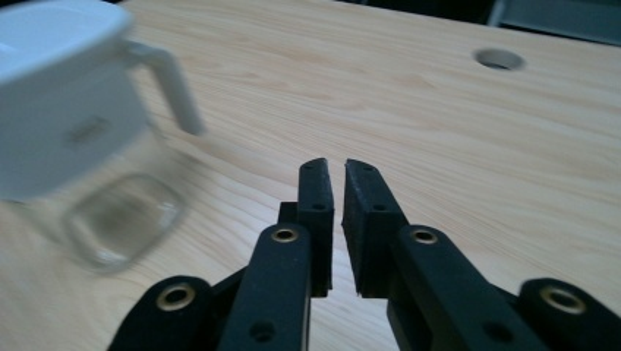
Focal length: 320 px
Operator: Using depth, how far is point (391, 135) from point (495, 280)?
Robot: Estimated: 129 mm.
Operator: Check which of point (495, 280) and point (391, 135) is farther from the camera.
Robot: My answer is point (391, 135).
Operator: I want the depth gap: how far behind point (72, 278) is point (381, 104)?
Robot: Around 105 mm, I think.
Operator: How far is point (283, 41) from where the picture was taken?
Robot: 379 mm.
